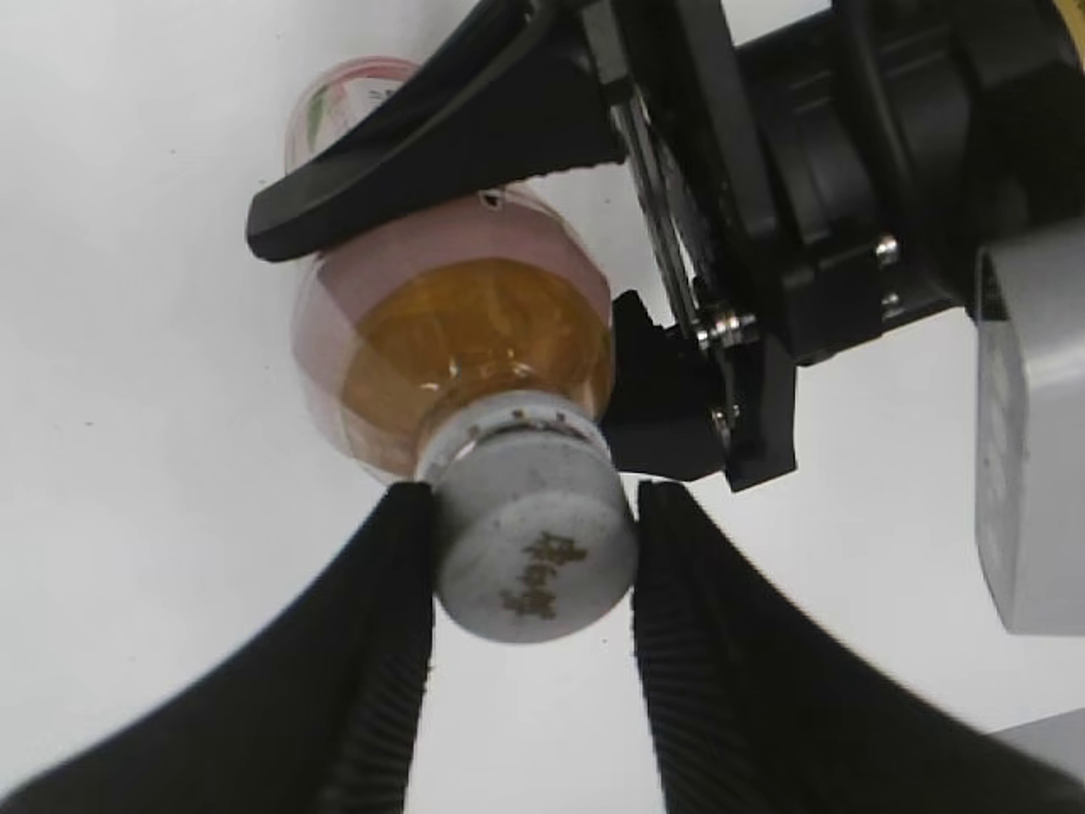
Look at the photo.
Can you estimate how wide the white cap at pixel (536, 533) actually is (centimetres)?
2.6 centimeters.
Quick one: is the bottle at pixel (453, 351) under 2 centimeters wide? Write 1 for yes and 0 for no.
0
